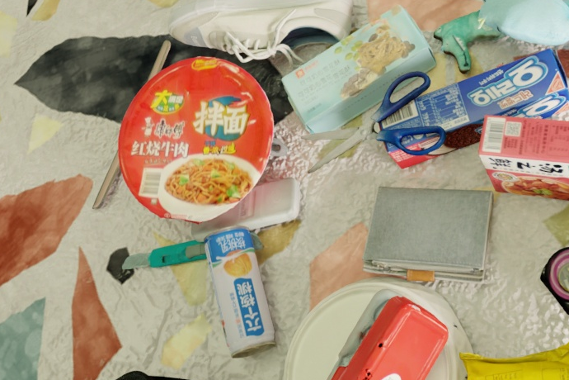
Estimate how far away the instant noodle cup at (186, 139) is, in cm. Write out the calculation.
Edge pixels: (195, 56), (195, 222)
True span parallel to the image plane: about 19.4 cm
Span in pixels = 222 - 56 = 166 px
Focal length: about 760 px
Distance = focal length * true span / span in pixels = 760 * 19.4 / 166 = 88.8 cm
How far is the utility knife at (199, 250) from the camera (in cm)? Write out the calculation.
Edge pixels: (121, 265), (259, 238)
True span parallel to the image plane: about 16.6 cm
Span in pixels = sqrt((259 - 121)^2 + (265 - 238)^2) = 141 px
Distance = focal length * true span / span in pixels = 760 * 16.6 / 141 = 89.5 cm
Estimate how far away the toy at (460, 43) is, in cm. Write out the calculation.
Edge pixels: (479, 12), (442, 50)
True span parallel to the image plane: about 6.2 cm
Span in pixels = sqrt((479 - 442)^2 + (50 - 12)^2) = 53 px
Distance = focal length * true span / span in pixels = 760 * 6.2 / 53 = 88.9 cm
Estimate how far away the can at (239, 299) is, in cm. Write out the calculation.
Edge pixels: (225, 230), (253, 351)
True span parallel to the image plane: about 13.6 cm
Span in pixels = sqrt((253 - 225)^2 + (351 - 230)^2) = 124 px
Distance = focal length * true span / span in pixels = 760 * 13.6 / 124 = 83.4 cm
